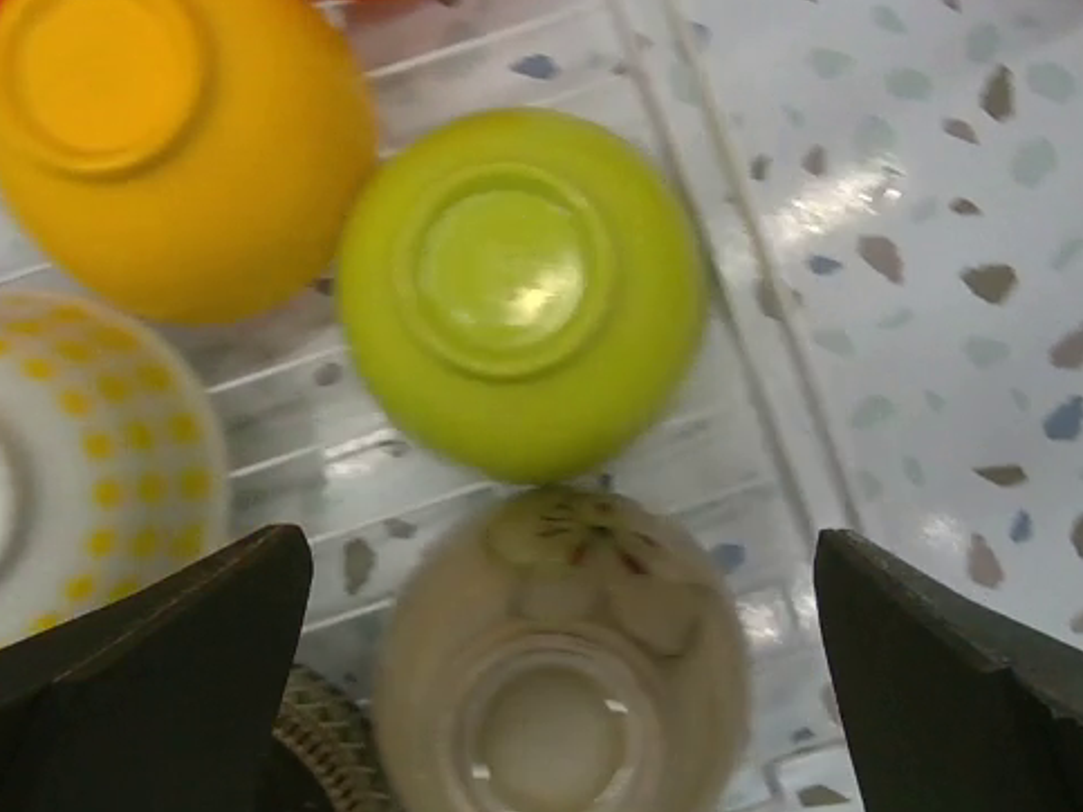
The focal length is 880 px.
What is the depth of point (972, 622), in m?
0.100
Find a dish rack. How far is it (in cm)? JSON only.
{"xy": [561, 14], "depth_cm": 31.6}
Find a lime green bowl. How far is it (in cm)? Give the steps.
Location: (521, 288)
Opposite edges: (415, 143), (631, 441)
Span in the image = √((631 − 415)² + (441 − 143)²) = 368 px
True span ≈ 9.6 cm
Depth = focal length × true span ÷ span in the image = 880 × 9.6 ÷ 368 = 23.0 cm
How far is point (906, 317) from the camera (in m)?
0.314
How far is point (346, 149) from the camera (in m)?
0.244
